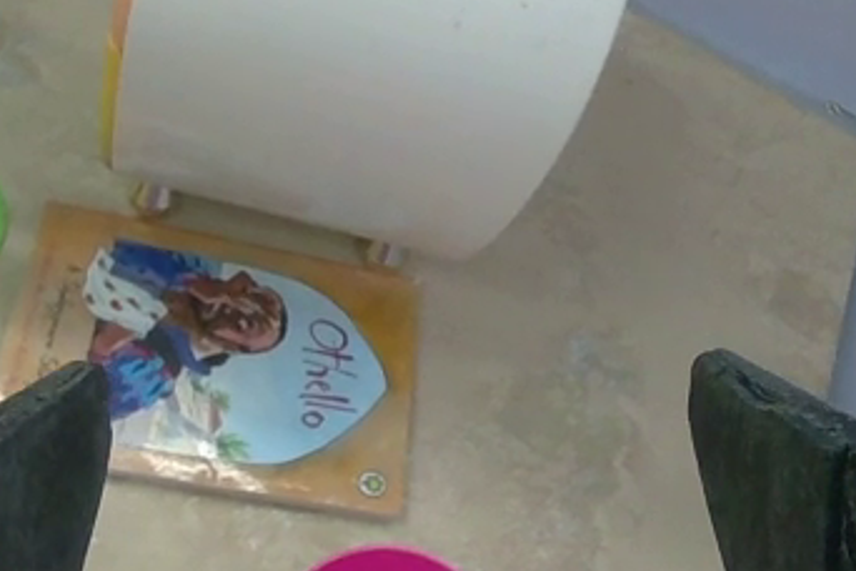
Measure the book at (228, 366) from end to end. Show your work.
Real size ≈ 19.9 cm
Edges: (8, 323), (411, 403)
Size in the image = √((411 - 8)² + (403 - 323)²) = 411 px
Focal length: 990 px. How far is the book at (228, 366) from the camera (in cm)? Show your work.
Depth = focal length × real size / size in the image = 990 × 19.9 / 411 = 47.9 cm
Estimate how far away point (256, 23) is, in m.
0.34
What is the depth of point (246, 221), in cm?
52.1
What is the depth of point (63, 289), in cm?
47.7
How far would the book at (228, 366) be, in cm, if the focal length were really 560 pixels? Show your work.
Depth = focal length × real size / size in the image = 560 × 19.9 / 411 = 27.1 cm
